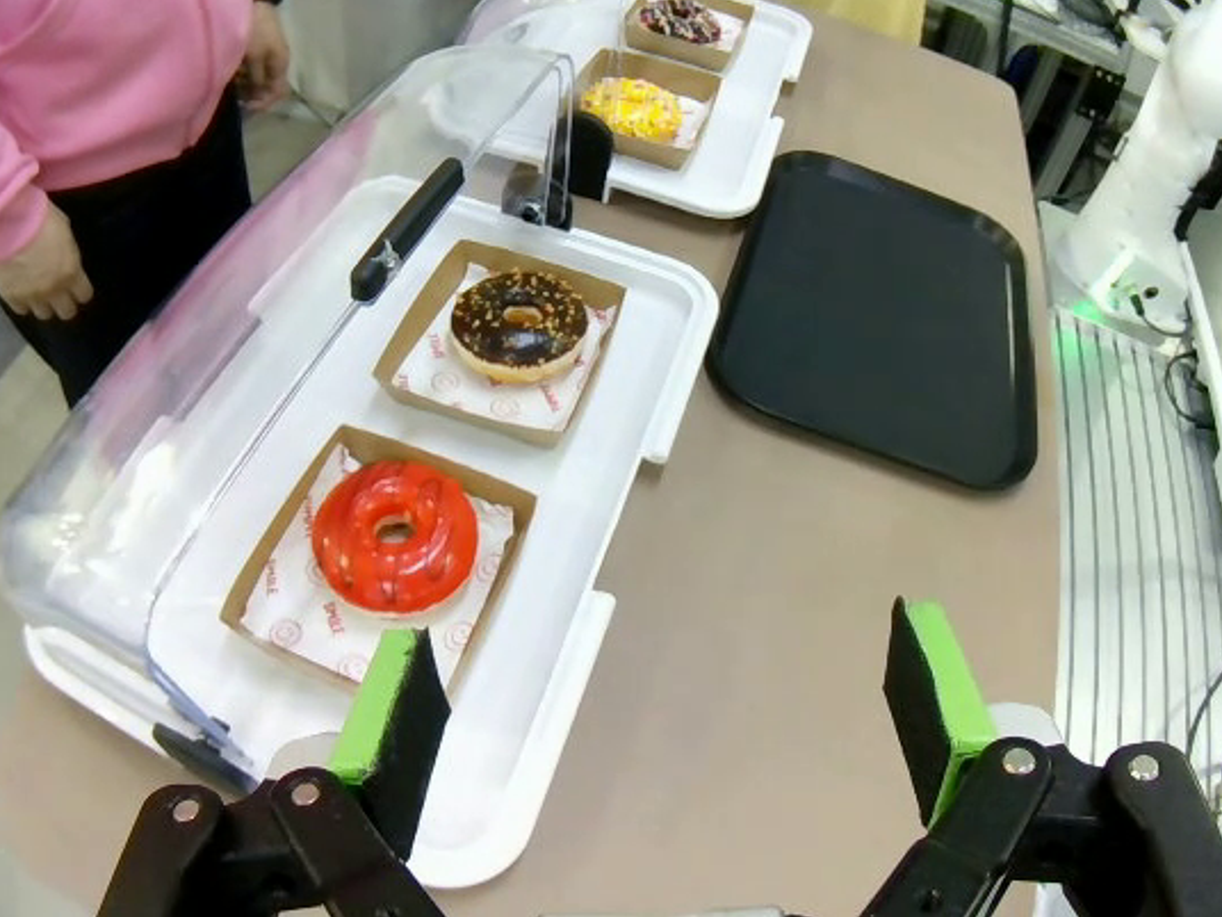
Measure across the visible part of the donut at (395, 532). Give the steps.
Actual span ≈ 8.9 cm
Opposite edges: (313, 538), (475, 538)
Span in pixels = 475 − 313 = 162 px
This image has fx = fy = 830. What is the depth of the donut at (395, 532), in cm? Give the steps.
Depth = focal length × actual span ÷ span in pixels = 830 × 8.9 ÷ 162 = 45.6 cm
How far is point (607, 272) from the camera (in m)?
0.622
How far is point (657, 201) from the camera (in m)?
0.706
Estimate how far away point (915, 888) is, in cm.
7.2
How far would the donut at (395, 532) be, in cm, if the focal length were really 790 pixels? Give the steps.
Depth = focal length × actual span ÷ span in pixels = 790 × 8.9 ÷ 162 = 43.4 cm
